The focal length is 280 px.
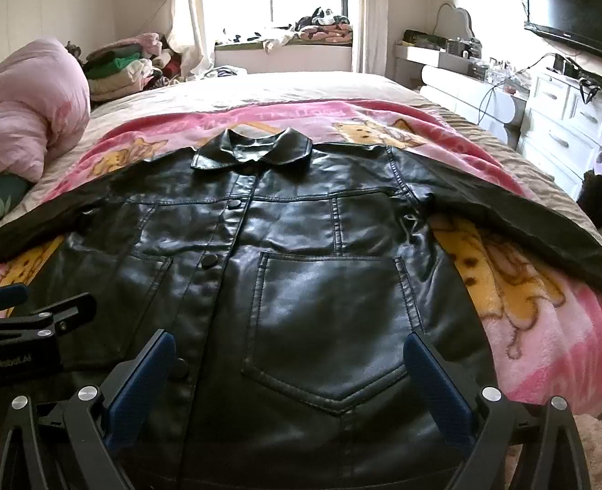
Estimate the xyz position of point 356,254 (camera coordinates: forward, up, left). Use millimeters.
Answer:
(272, -9, -55)

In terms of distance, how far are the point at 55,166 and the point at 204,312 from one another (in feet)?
2.96

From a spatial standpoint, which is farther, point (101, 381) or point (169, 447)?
point (101, 381)

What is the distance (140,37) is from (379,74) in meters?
2.28

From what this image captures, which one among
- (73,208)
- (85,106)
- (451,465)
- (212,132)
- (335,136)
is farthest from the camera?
(85,106)

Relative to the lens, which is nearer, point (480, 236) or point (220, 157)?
point (480, 236)

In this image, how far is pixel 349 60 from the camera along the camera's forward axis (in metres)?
2.46

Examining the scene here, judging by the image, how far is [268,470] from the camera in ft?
0.40

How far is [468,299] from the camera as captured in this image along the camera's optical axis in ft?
0.64

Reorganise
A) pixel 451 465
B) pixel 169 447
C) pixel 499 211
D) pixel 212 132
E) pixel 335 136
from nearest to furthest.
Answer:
1. pixel 451 465
2. pixel 169 447
3. pixel 499 211
4. pixel 335 136
5. pixel 212 132

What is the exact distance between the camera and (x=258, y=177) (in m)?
0.40

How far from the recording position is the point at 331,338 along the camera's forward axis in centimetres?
19.4

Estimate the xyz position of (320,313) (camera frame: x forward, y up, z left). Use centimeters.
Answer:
(21.3, -5.3, -1.5)

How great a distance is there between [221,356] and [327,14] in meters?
3.18

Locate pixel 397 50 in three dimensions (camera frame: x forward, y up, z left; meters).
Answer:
(2.263, 1.993, -1.009)

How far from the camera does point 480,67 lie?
4.987 feet

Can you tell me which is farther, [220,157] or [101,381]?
[220,157]

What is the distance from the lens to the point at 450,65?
1.65 metres

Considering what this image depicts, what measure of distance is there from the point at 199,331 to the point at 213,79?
70.58 inches

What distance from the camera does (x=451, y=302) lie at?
197 mm

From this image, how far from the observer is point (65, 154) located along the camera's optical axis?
714 mm

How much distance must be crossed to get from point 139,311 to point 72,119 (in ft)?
3.00

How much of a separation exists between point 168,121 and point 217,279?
27.58 inches
